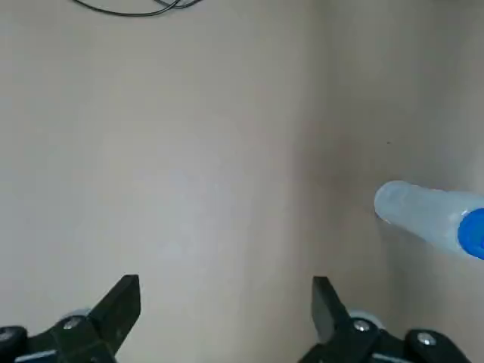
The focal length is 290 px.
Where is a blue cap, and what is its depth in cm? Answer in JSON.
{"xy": [471, 227], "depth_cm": 35.0}
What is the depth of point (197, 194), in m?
0.594
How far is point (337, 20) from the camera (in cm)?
55.1
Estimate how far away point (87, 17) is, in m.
0.566
